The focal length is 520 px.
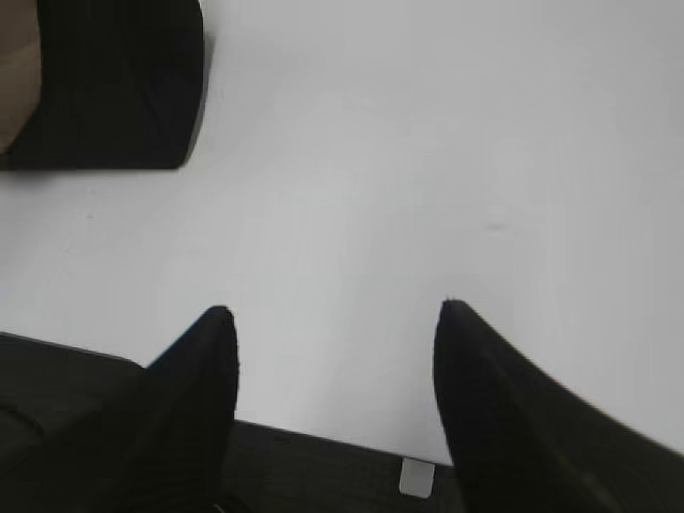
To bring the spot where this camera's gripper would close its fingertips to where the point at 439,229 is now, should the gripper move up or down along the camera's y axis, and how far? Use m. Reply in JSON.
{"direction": "up", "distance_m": 0.032}

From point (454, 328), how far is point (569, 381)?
0.305m

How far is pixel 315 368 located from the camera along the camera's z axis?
14.34 inches

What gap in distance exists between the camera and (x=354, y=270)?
0.395 metres

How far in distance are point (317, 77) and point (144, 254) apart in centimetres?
21.4

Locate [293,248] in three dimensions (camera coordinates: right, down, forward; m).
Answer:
(-0.039, 0.009, 0.401)

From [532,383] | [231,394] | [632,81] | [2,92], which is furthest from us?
[632,81]

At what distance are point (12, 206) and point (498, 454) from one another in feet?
1.428

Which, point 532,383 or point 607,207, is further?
point 607,207

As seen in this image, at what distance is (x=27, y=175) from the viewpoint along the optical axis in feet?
1.384

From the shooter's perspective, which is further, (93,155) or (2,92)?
(93,155)

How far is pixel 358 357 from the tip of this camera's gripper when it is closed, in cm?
25.4

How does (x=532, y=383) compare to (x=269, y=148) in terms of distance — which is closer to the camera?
(x=532, y=383)

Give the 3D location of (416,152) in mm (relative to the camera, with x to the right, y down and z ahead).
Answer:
(60, -71, 441)

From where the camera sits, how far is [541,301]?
39.0 cm

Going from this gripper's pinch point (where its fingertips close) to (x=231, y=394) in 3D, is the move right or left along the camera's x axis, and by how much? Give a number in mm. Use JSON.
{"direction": "left", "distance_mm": 23}

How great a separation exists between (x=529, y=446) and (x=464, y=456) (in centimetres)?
3.5

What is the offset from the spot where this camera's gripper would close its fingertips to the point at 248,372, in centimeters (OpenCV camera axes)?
(-6.5, 6.8, 24.1)

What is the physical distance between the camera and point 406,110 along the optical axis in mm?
458

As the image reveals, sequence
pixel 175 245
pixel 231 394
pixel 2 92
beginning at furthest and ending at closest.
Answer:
pixel 175 245 → pixel 2 92 → pixel 231 394

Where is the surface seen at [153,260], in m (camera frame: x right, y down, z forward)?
(-0.143, 0.017, 0.394)

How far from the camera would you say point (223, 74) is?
469mm

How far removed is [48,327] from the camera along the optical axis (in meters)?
0.372

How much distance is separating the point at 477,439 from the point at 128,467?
59 millimetres

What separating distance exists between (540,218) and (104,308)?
0.337 metres

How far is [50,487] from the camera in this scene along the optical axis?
0.192 ft

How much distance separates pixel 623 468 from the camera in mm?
62
